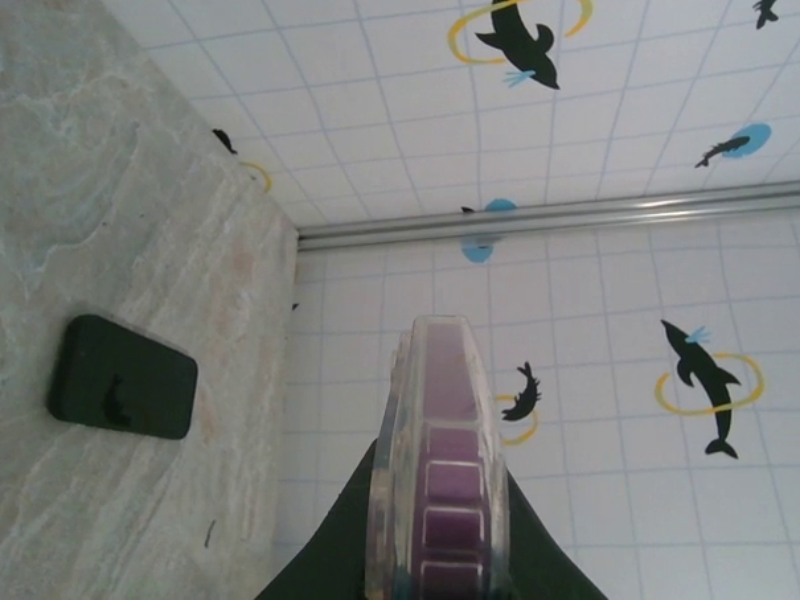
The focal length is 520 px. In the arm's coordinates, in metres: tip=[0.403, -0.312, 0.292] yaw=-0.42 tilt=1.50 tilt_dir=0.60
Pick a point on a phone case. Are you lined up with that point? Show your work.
Phone case: at (443, 467)
Spot straight below the gripper: left of the picture
Offset right in the picture ≈ -0.027 m (measured parallel to the ground, though from here the point appears right of the landing spot)
Offset up in the picture ≈ -0.006 m
Picture right, in the arm's axes = (cos(yaw), sin(yaw)) = (cos(-0.42), sin(-0.42)) = (0.913, -0.408)
Picture up, in the arm's axes = (-sin(yaw), cos(yaw)) = (0.408, 0.913)
Move = offset right × picture right + offset up × picture up = -0.027 × (0.913, -0.408) + (-0.006) × (0.408, 0.913) = (-0.027, 0.006) m
Target = tip + move = (0.403, -0.312) + (-0.027, 0.006) = (0.376, -0.306) m
Distance to move = √((-0.027)² + 0.006²) = 0.028 m
Lined up (within 0.02 m)? 0.028 ≥ 0.02, so no
